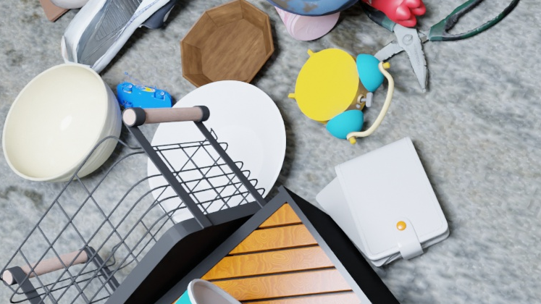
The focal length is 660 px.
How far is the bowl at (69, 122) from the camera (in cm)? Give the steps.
Edge pixels: (2, 129), (121, 128)
Physical span ≈ 14.8 cm
Apparent span = √((121 - 2)² + (129 - 128)²) = 119 px
Distance from the camera = focal length × physical span / apparent span = 660 × 14.8 / 119 = 82.1 cm
